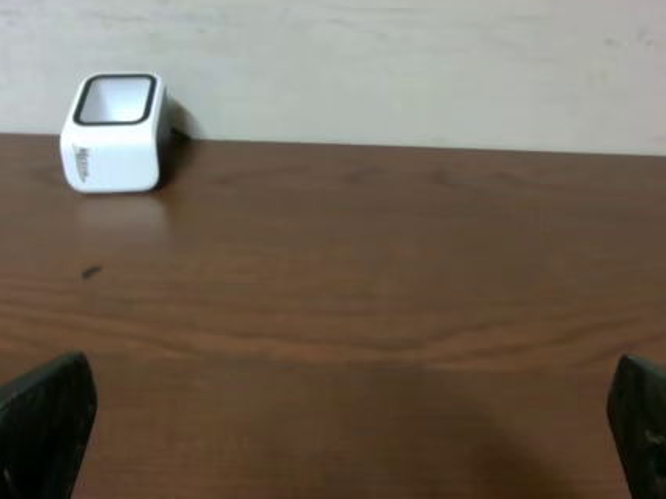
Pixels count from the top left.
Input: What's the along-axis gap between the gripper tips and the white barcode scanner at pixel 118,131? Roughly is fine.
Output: About 15 in, forward only.
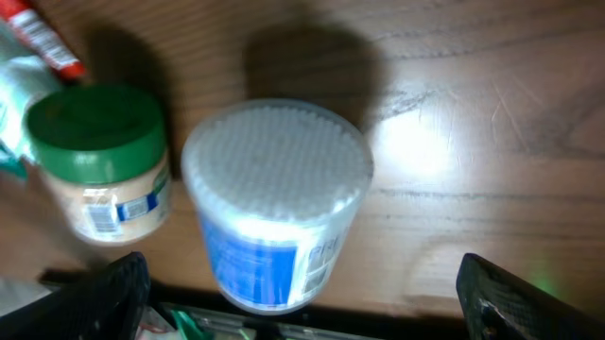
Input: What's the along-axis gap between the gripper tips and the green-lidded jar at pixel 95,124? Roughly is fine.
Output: About 3 in, forward only.
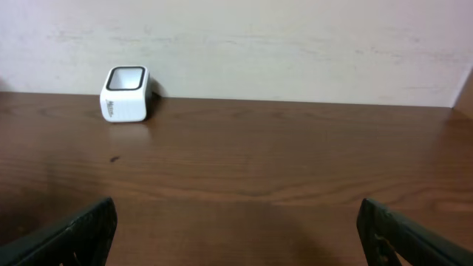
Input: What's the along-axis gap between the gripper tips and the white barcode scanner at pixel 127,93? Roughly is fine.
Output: About 15 in, forward only.
